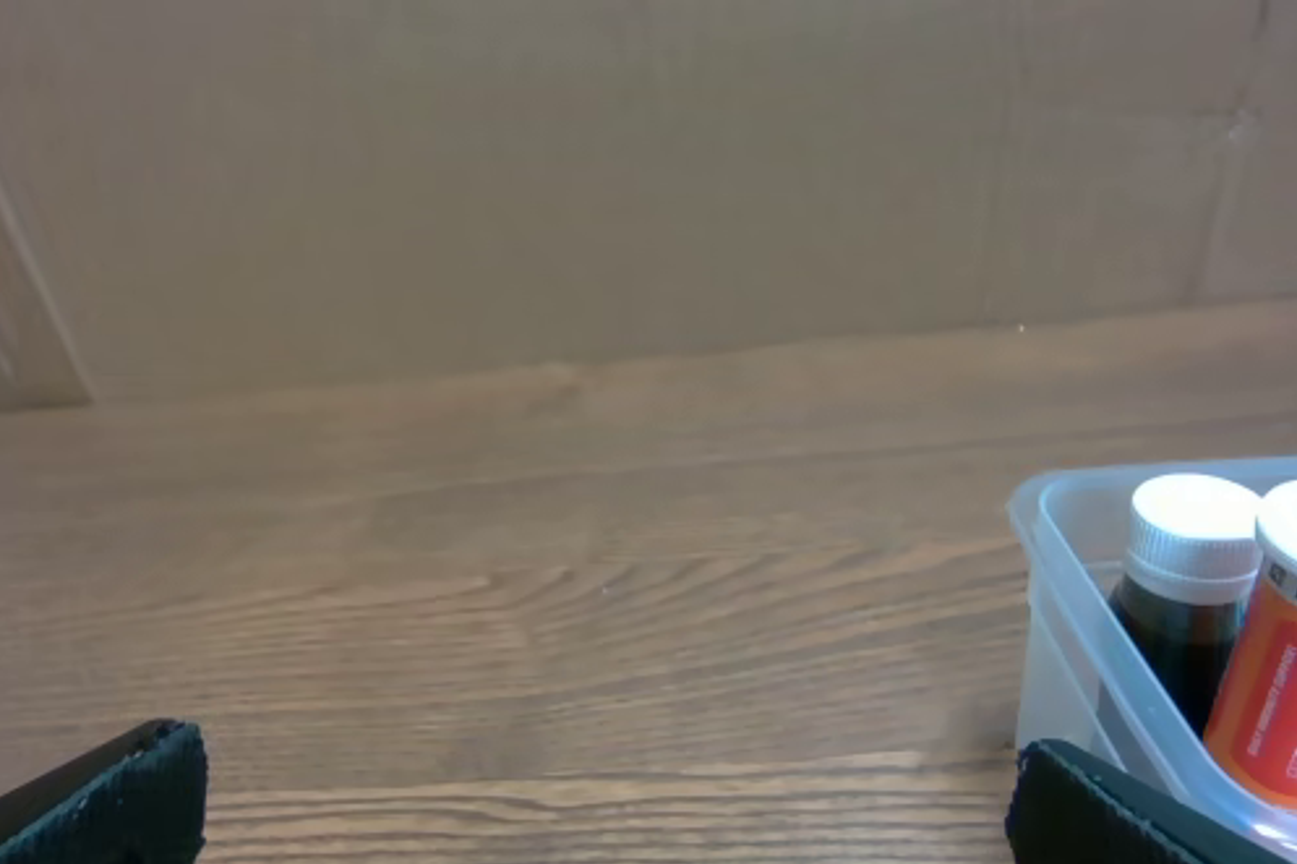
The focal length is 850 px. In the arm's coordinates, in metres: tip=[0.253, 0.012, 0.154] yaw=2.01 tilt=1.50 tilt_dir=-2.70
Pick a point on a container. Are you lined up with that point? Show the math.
Container: at (1099, 706)
Where the gripper would land if it went straight down: below the image
Error right in the image ≈ 0.113 m
Error up in the image ≈ 0.082 m
Image right, in the arm's axes = (cos(yaw), sin(yaw)) = (cos(2.01), sin(2.01)) = (-0.425, 0.905)
Image up, in the arm's axes = (-sin(yaw), cos(yaw)) = (-0.905, -0.425)
Move = error right × image right + error up × image up = 0.113 × (-0.425, 0.905) + 0.082 × (-0.905, -0.425) = (-0.122, 0.067) m
New position = tip + move = (0.253, 0.012) + (-0.122, 0.067) = (0.131, 0.079) m
Distance to move = √((-0.122)² + 0.067²) = 0.139 m
Lined up (within 0.02 m)? 0.139 ≥ 0.02, so no
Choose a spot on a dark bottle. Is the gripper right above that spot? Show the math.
Dark bottle: at (1191, 552)
Where the gripper would land if it went straight down: below the image
Error right in the image ≈ 0.136 m
Error up in the image ≈ 0.099 m
Image right, in the arm's axes = (cos(yaw), sin(yaw)) = (cos(2.01), sin(2.01)) = (-0.425, 0.905)
Image up, in the arm's axes = (-sin(yaw), cos(yaw)) = (-0.905, -0.425)
Move = error right × image right + error up × image up = 0.136 × (-0.425, 0.905) + 0.099 × (-0.905, -0.425) = (-0.147, 0.081) m
New position = tip + move = (0.253, 0.012) + (-0.147, 0.081) = (0.106, 0.093) m
Distance to move = √((-0.147)² + 0.081²) = 0.168 m
Lined up (within 0.02 m)? 0.168 ≥ 0.02, so no
